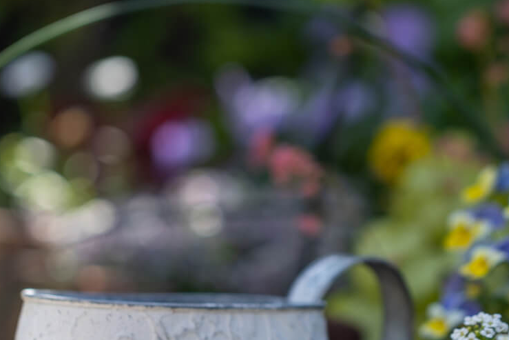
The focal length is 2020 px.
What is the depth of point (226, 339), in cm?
82.6
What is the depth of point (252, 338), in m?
0.831
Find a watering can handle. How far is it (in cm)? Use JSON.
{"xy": [392, 317], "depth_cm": 90.6}
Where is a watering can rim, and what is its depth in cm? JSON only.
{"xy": [170, 299], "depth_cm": 89.0}
